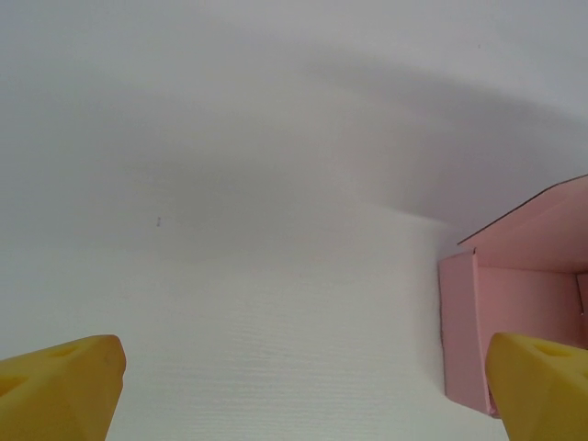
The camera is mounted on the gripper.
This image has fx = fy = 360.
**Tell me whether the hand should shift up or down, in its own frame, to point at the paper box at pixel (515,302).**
down

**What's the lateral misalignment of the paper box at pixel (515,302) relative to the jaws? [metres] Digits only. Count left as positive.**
-0.182

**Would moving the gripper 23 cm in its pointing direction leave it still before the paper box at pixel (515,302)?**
no

